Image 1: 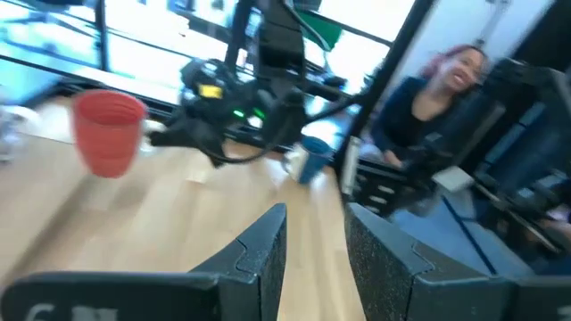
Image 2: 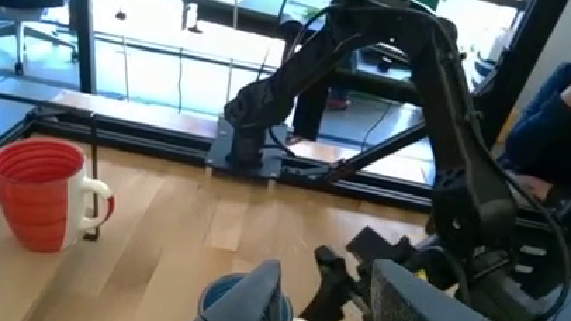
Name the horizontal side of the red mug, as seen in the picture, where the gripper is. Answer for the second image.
Right
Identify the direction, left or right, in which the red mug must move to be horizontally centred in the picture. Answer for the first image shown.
Right
